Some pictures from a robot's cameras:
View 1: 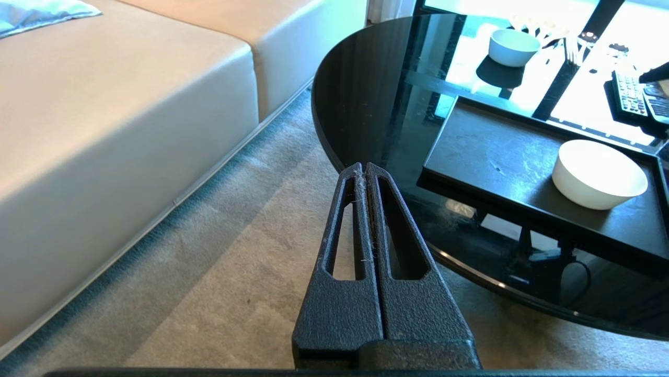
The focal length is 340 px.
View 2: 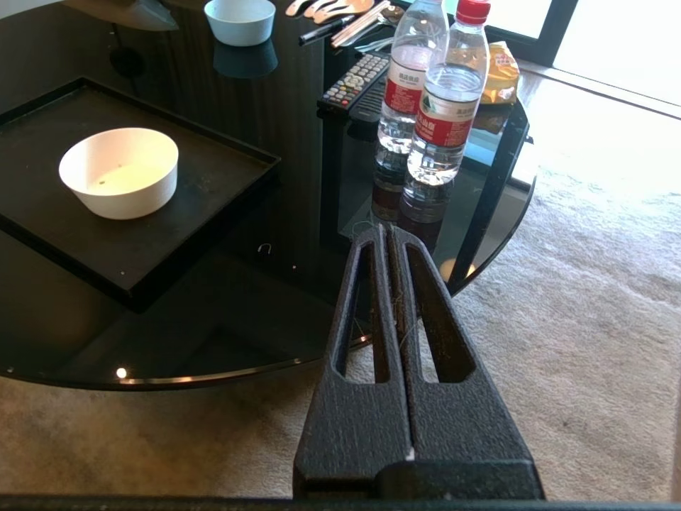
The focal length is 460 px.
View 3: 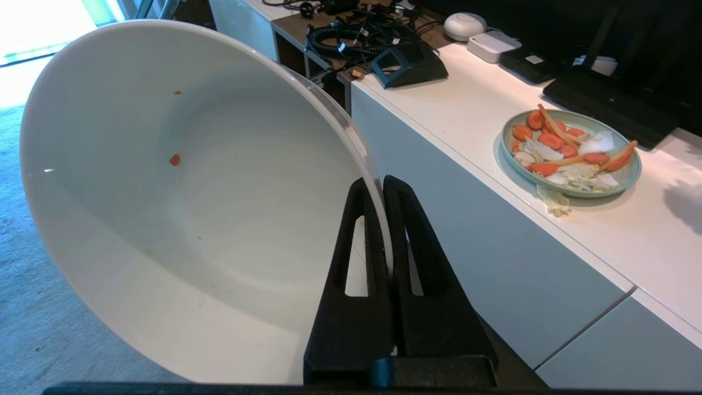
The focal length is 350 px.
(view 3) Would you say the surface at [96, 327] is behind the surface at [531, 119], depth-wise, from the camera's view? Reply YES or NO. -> YES.
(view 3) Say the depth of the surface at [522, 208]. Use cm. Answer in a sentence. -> I'd say 48.8 centimetres.
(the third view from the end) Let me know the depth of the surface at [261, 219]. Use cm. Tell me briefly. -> 100.8 centimetres, roughly.
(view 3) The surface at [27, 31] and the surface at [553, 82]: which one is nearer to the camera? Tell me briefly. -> Should be the surface at [553, 82].
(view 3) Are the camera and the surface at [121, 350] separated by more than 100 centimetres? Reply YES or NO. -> NO.
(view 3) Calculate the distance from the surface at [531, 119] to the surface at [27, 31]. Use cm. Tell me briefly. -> Straight line: 231.7 centimetres.
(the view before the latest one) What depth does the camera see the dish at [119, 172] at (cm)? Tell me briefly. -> 53.3 centimetres or so.
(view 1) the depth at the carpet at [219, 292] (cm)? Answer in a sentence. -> Its depth is about 84.4 centimetres.
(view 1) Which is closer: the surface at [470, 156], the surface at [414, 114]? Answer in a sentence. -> The surface at [470, 156] is closer.
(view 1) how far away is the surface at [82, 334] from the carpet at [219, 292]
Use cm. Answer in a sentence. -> That's roughly 30.0 centimetres.
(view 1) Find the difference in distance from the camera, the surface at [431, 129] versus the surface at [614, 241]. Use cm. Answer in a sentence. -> Depth difference is 16.7 centimetres.
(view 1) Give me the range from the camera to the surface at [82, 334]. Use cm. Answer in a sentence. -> The surface at [82, 334] sits about 76.6 centimetres away.
